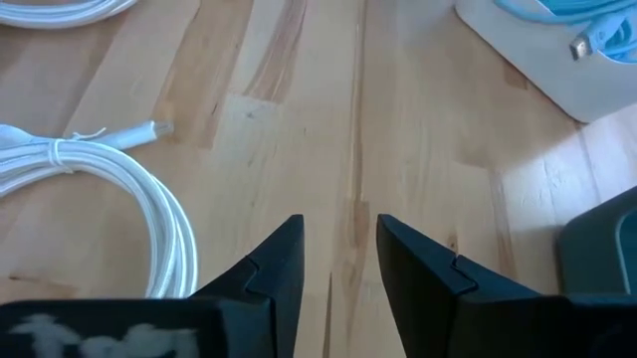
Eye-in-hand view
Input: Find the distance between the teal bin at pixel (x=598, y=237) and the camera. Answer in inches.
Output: 7.8 in.
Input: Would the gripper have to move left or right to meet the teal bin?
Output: Right.
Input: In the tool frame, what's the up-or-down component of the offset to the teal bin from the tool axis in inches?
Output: Down 1.9 in.
